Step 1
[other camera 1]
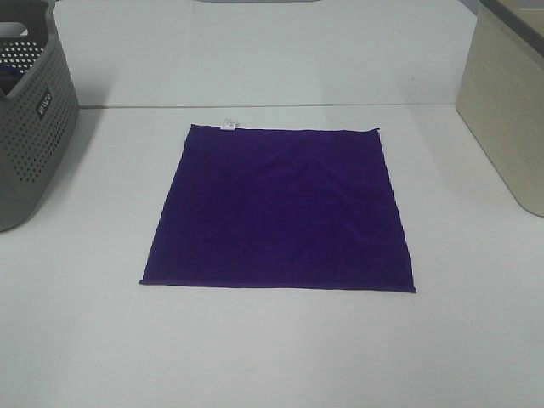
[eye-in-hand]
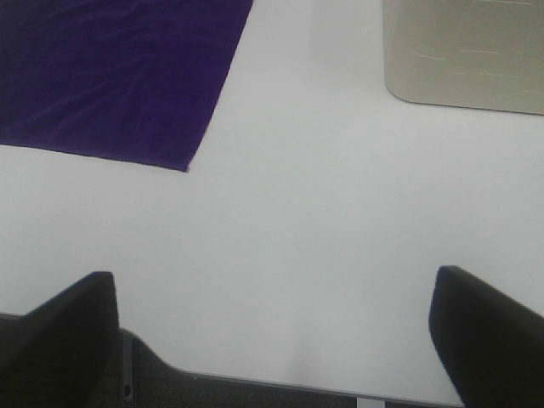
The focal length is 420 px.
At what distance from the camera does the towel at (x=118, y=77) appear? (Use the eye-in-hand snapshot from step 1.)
roughly 18.9 inches
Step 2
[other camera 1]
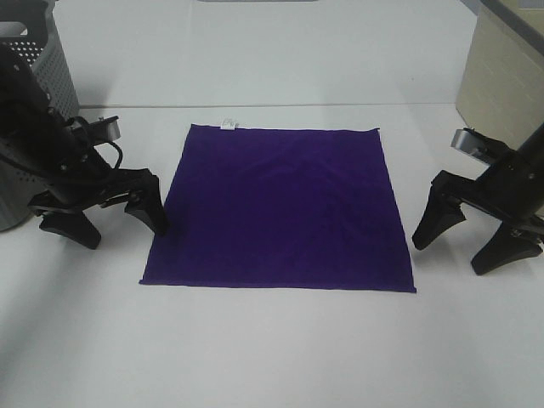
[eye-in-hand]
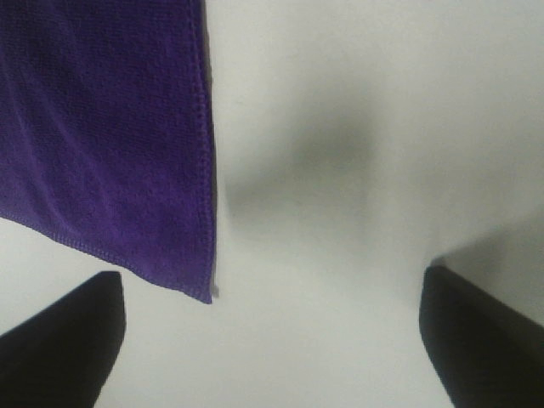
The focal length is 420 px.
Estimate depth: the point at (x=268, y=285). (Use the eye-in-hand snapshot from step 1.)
roughly 13.9 inches
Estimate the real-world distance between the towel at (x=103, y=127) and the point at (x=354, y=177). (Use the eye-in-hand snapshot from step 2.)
roughly 3.6 inches
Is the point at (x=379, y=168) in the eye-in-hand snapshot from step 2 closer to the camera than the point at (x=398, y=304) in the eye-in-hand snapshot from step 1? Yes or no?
yes
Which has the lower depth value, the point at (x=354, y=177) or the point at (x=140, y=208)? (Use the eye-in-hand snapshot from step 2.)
the point at (x=354, y=177)
